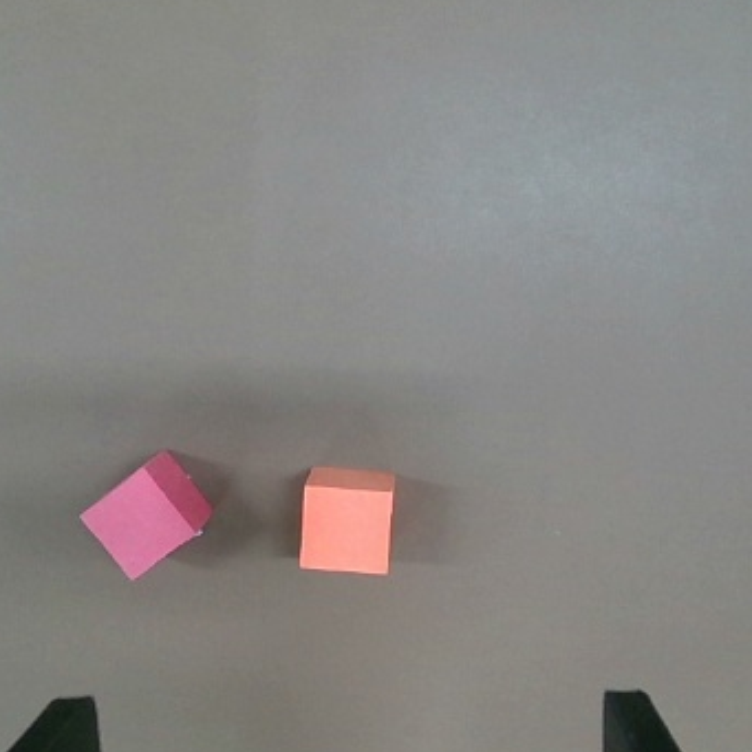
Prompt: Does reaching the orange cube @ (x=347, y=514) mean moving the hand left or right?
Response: Left

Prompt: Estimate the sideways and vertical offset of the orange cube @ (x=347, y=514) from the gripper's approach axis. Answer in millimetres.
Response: 28 mm to the left and 70 mm down

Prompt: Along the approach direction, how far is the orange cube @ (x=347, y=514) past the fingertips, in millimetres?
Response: 420 mm

